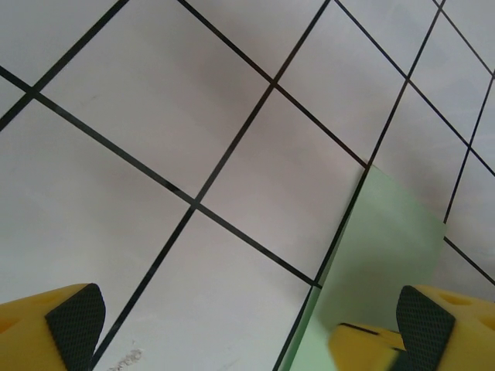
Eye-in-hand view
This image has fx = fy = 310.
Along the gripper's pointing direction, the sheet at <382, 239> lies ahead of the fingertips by 12.8 cm.
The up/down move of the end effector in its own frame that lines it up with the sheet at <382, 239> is 7.1 cm down.
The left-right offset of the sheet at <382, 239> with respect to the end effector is 10.5 cm to the right.
